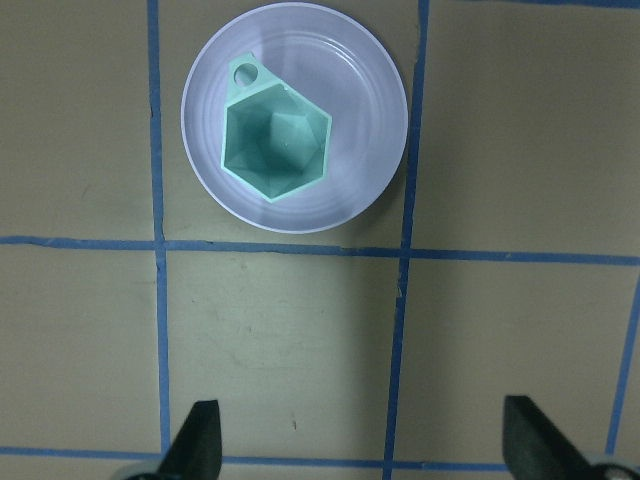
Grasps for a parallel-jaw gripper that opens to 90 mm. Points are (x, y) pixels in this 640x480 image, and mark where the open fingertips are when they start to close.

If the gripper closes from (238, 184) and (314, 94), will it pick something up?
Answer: Yes

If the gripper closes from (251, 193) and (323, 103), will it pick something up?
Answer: Yes

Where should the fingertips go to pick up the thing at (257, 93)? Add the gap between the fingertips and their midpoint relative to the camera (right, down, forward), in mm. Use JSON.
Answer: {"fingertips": [[234, 181], [304, 87]], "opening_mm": 90, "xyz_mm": [-42, -82, 356]}

